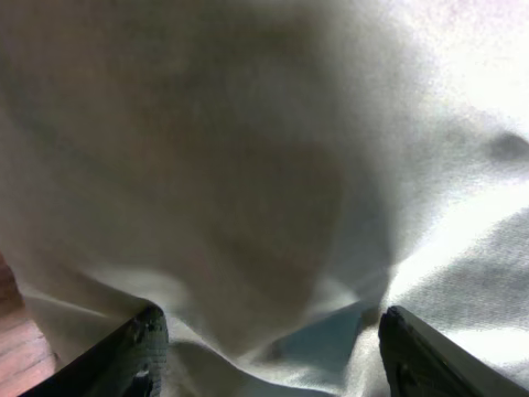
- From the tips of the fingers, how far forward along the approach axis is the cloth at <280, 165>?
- 0.3 inches along the approach axis.
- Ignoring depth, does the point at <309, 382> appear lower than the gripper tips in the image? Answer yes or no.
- Yes.
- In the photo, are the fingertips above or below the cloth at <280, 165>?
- The fingertips appear below the cloth at <280, 165> in the photo.
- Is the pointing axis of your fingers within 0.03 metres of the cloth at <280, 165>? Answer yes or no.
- No.
